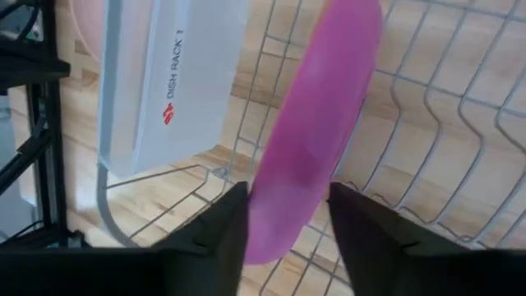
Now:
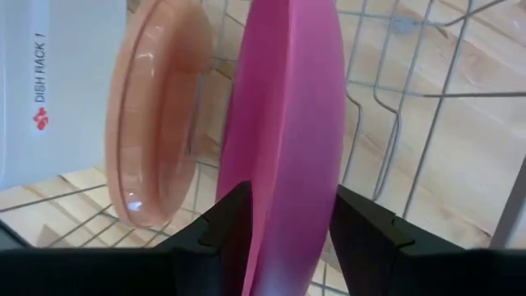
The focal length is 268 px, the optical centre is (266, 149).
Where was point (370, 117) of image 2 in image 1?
[439, 101]
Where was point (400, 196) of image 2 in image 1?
[510, 177]
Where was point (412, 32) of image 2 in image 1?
out of view
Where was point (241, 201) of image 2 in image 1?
on the gripper
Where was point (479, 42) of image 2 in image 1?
out of view
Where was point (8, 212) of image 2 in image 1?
hidden
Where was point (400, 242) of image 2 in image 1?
on the gripper
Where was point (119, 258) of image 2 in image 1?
on the gripper
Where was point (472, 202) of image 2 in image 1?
out of view
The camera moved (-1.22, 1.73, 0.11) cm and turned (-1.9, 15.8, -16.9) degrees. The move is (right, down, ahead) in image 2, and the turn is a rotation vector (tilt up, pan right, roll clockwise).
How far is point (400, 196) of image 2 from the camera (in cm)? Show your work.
In image 1: (510, 177)
Lens distortion: small
With the camera's turn undone = (510, 177) rotated by (1.9, -15.8, 16.9) degrees = (386, 212)
Disparity in y = 212 - 196 = 16 px
Pixels from centre = 212 - 149 = 63 px
Depth = (focal length * move down - pixels from centre * move ahead) / disparity = (268 * 1.73 - 63 * 0.11) / 16 = (463.64 - 6.93) / 16 = 456.71 / 16 = 28.5 cm
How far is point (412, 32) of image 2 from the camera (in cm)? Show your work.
In image 1: out of view, so can't triangulate
Depth ≈ 25.2 cm
